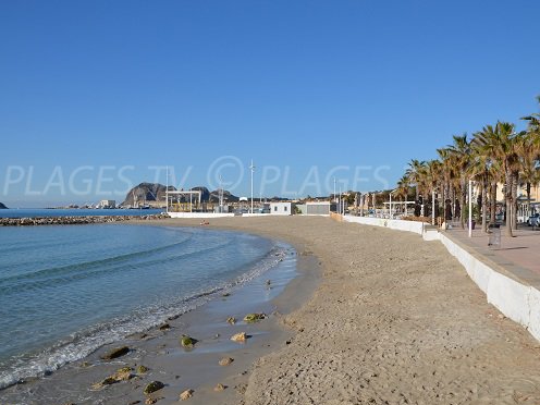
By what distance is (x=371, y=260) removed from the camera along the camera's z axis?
2201 centimetres

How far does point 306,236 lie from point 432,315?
1371 inches

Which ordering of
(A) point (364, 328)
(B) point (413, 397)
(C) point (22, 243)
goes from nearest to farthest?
1. (B) point (413, 397)
2. (A) point (364, 328)
3. (C) point (22, 243)

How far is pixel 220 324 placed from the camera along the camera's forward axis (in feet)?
38.3

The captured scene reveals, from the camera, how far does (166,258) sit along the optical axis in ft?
93.6

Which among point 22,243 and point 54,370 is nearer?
point 54,370

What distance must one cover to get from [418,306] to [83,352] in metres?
7.43

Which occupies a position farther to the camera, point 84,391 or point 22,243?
point 22,243

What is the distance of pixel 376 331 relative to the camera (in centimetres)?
947

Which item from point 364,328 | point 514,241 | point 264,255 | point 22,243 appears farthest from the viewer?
point 22,243

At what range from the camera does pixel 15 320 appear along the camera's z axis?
12498 mm

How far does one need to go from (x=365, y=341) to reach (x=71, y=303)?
388 inches

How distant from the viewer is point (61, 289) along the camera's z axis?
17.7m

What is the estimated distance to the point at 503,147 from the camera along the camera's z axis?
85.0 ft

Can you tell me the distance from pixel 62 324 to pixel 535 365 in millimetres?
10247

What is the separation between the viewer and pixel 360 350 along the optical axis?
27.1 ft

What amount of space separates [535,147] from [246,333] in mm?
18529

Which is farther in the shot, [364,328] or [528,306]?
[364,328]

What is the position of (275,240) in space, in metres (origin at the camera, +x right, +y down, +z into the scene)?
(0.55, 3.50, 45.37)

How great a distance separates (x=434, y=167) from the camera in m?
46.7

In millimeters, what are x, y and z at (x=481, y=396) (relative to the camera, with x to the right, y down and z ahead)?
(2508, 2304, 5857)

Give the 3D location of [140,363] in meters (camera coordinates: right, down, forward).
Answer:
(-2.33, 2.90, 8.76)

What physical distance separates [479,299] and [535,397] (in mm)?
5916
